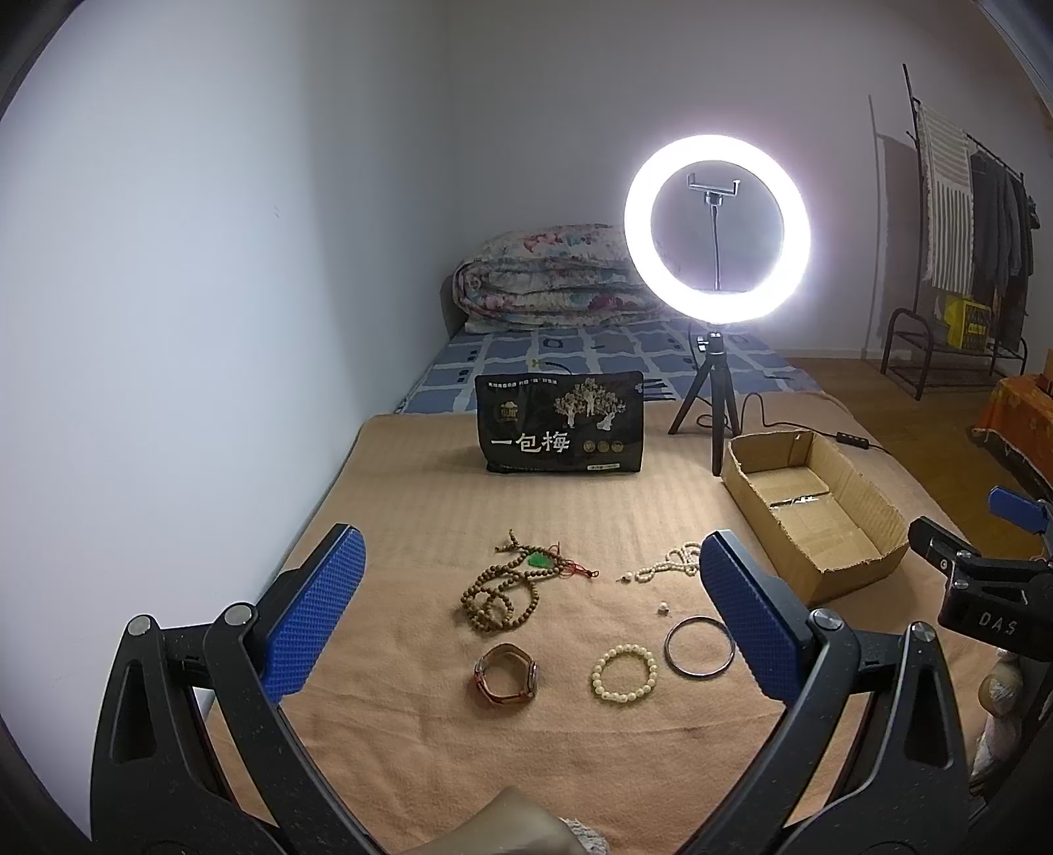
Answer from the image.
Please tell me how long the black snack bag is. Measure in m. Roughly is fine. 0.23 m
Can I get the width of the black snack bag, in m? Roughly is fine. 0.14 m
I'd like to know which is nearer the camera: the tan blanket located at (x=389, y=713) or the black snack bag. the tan blanket
